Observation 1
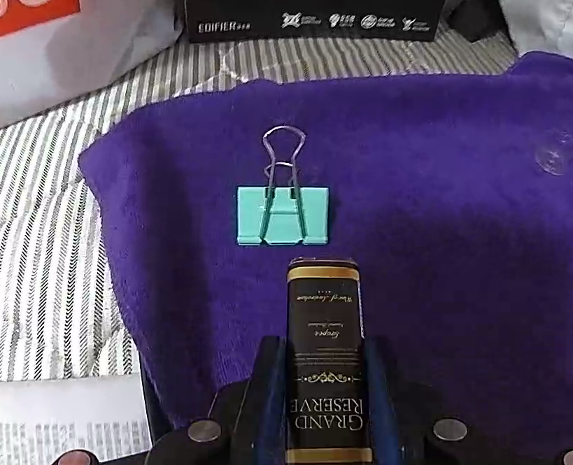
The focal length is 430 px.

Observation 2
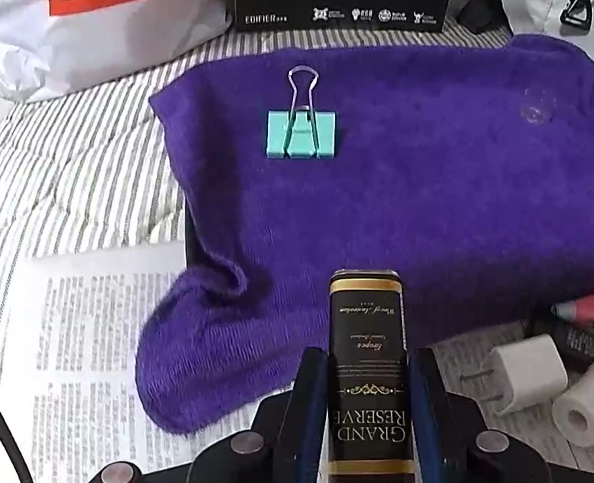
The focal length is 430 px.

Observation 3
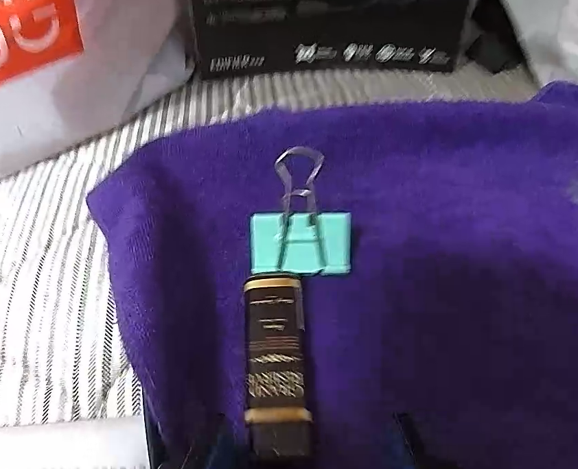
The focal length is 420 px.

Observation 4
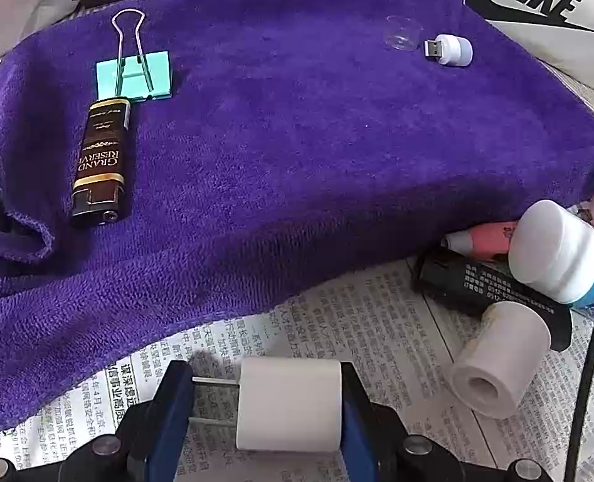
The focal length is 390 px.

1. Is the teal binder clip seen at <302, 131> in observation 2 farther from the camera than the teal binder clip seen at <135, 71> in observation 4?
yes
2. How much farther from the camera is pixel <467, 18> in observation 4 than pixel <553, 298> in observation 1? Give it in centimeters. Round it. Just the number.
7
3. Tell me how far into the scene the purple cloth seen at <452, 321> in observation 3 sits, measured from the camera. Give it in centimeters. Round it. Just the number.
17
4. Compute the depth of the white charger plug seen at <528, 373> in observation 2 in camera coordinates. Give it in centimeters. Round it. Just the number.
15
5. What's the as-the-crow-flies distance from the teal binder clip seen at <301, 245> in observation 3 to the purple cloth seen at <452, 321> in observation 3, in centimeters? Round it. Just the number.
7
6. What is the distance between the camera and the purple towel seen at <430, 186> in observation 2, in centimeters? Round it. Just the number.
24
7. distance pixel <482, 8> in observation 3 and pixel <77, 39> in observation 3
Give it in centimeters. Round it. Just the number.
37
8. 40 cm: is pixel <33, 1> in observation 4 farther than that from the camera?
no
